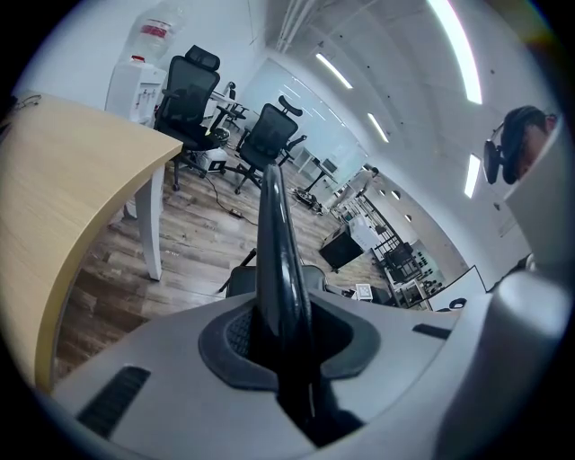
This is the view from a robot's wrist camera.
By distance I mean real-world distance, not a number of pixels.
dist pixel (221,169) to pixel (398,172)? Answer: Approx. 18.7ft.
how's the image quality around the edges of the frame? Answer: the corners go dark and the view is warped like a fisheye lens.
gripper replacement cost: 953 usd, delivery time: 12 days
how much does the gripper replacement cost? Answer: 953 usd
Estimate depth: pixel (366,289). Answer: Approx. 1.5ft.
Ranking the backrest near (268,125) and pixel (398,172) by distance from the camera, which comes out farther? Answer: Pixel (398,172).
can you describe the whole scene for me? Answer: it's a tilted wide-angle view of an office or workshop with a wood-look floor, white walls and long ceiling lights. there's a light wood table on the left, black office chairs and a water dispenser behind it, and more furniture and equipment further back. part of the gripper fills the bottom of the frame.
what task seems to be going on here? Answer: it's not clear, since the gripper doesn't seem to be working on any particular object.
